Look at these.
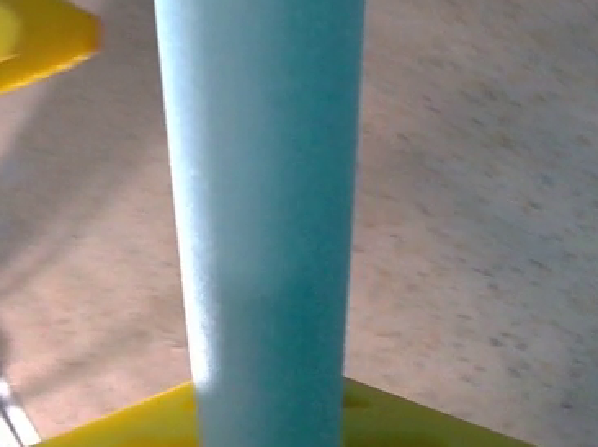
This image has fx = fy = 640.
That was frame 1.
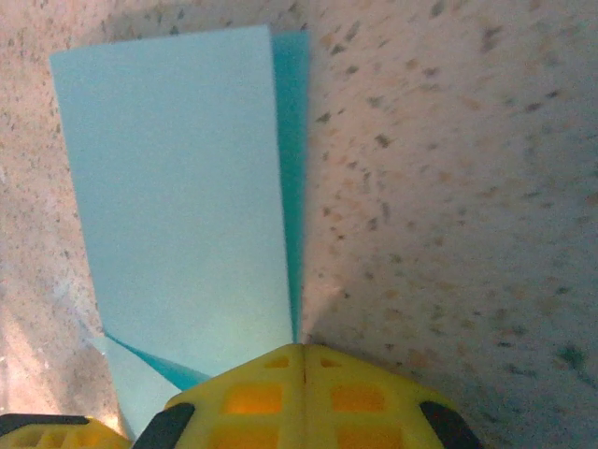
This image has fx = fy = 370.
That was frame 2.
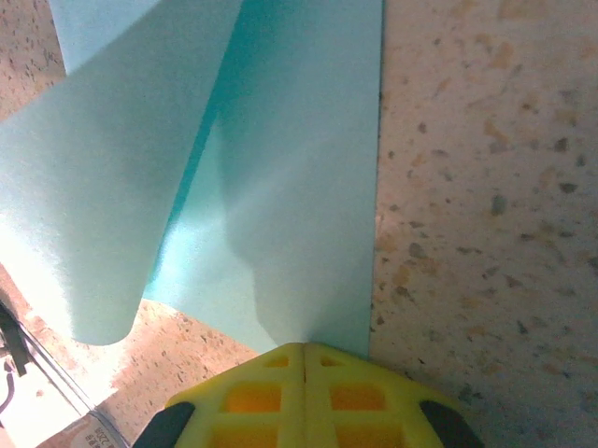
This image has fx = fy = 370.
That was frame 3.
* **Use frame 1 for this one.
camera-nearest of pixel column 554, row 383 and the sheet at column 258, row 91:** the sheet at column 258, row 91
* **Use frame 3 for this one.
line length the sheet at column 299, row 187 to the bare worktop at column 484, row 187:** 0.04 metres
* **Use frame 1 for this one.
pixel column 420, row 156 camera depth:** 0.28 metres
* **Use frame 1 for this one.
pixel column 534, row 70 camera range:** 0.25 metres
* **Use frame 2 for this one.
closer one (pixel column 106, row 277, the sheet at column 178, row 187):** the sheet at column 178, row 187
